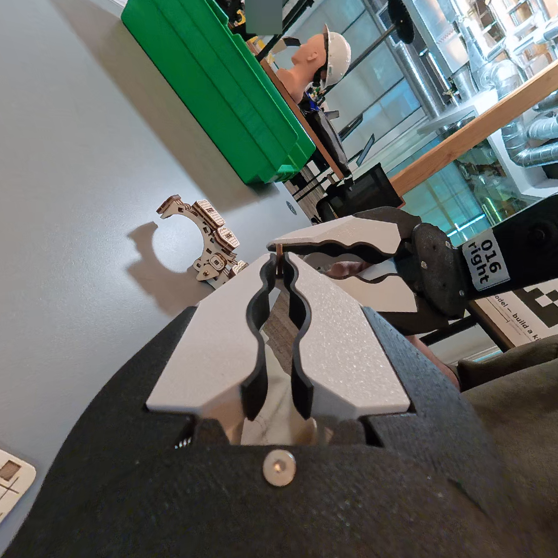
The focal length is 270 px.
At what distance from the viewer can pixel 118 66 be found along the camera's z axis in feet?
0.97

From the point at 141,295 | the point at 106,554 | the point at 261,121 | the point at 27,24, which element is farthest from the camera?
the point at 261,121

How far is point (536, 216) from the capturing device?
159 mm

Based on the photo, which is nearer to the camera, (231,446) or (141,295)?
(231,446)

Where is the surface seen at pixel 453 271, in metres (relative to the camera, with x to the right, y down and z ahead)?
(0.135, -0.005, 0.207)

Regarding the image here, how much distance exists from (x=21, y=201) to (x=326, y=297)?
0.16 meters

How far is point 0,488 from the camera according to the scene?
8.3cm

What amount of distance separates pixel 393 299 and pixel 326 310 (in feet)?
0.33

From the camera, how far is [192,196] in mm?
272

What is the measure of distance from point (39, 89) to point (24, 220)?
0.389 ft

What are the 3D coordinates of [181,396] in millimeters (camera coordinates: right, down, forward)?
(-23, 29, 67)

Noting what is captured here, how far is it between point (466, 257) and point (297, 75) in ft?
5.54

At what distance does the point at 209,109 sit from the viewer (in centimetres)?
38.2

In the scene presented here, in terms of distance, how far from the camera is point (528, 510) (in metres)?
0.17

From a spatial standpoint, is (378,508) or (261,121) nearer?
(378,508)

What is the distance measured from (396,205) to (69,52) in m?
2.59

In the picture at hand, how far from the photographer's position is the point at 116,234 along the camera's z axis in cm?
17.3

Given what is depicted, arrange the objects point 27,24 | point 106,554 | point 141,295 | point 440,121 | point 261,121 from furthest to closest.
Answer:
point 440,121 > point 261,121 > point 27,24 > point 141,295 > point 106,554

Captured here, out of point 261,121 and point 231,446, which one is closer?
point 231,446

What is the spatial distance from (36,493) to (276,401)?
0.475 feet

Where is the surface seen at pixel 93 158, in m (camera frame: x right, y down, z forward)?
(-0.127, -0.083, 0.193)

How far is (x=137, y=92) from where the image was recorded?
11.77 inches

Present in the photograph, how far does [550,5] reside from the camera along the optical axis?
2609mm
